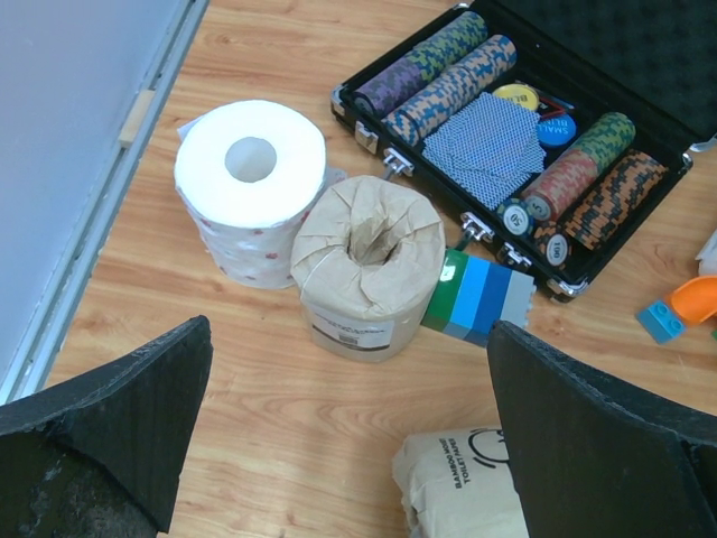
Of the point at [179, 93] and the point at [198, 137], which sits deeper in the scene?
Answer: point at [179, 93]
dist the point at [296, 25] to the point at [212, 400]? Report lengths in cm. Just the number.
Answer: 43.3
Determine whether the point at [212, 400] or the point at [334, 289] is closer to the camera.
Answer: point at [334, 289]
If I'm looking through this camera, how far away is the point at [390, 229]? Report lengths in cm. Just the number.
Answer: 33.2
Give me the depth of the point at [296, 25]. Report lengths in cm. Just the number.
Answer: 56.6
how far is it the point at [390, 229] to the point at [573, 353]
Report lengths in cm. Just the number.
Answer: 20.8
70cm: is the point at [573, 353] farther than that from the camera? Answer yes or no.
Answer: no
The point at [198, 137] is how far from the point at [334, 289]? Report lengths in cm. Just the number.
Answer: 15.5
